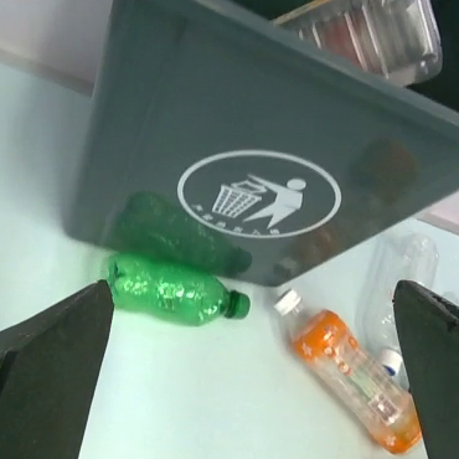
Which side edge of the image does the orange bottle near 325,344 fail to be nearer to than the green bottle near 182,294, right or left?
Left

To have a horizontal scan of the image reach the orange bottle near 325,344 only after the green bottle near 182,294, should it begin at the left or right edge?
Left

